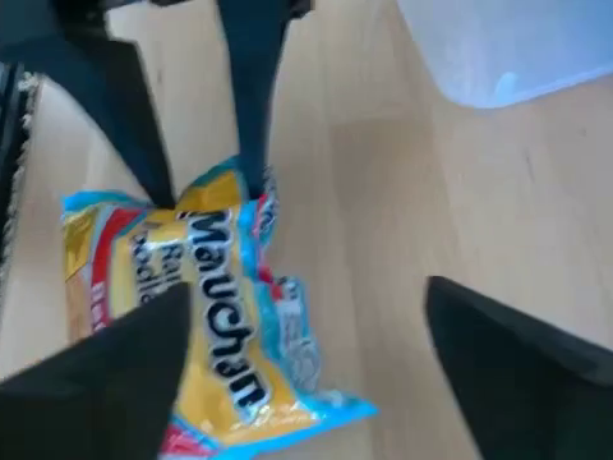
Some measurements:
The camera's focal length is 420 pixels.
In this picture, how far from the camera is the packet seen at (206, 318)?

13.7 centimeters

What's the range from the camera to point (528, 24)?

21.2 centimeters

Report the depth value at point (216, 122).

22.6 centimeters

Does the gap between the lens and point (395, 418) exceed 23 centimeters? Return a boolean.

false

